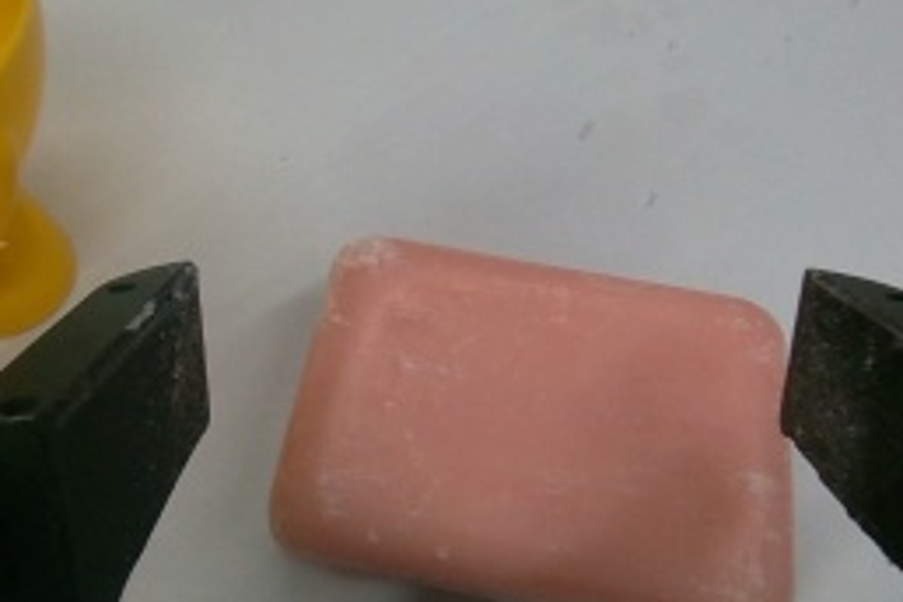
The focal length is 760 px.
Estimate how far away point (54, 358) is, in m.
0.07
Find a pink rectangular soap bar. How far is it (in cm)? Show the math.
Location: (537, 456)
Endpoints: (300, 396), (790, 481)
Size in pixels = sqrt((790 - 300)^2 + (481 - 396)^2) = 497 px
Physical size ≈ 7.4 cm
Depth = focal length * physical size / size in pixels = 760 * 7.4 / 497 = 11.3 cm
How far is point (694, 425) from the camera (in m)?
0.11
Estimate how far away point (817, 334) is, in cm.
8.7
